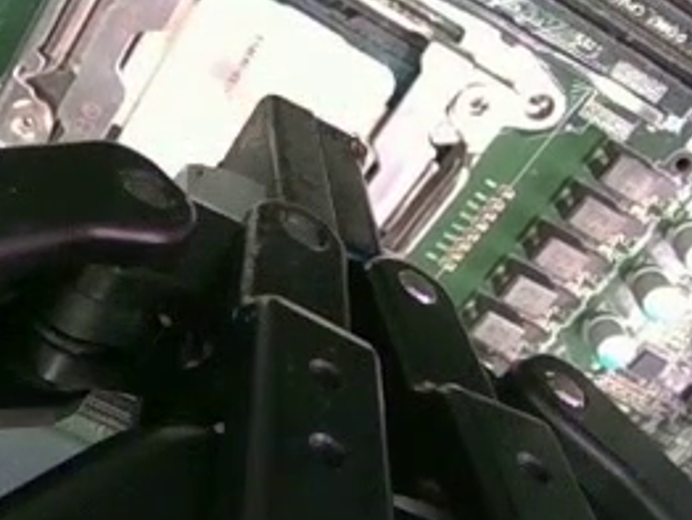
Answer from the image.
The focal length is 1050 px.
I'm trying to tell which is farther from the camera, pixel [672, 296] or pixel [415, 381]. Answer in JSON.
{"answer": "pixel [672, 296]"}
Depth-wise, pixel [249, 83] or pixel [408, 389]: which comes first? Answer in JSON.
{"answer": "pixel [408, 389]"}
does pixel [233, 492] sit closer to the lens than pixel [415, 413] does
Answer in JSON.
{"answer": true}
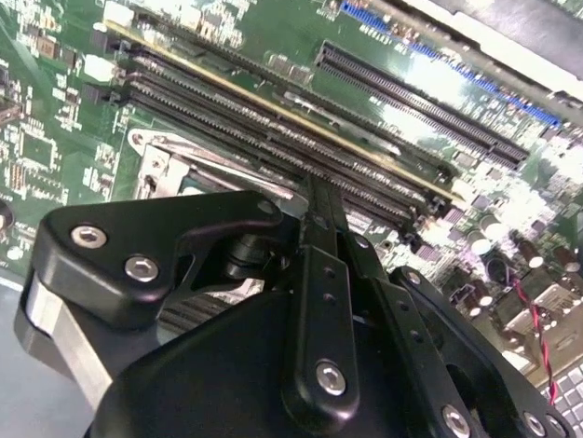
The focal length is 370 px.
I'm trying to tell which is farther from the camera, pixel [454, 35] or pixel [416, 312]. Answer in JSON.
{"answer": "pixel [416, 312]"}
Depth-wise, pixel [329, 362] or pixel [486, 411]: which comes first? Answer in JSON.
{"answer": "pixel [329, 362]"}
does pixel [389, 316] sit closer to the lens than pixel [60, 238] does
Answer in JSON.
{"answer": false}
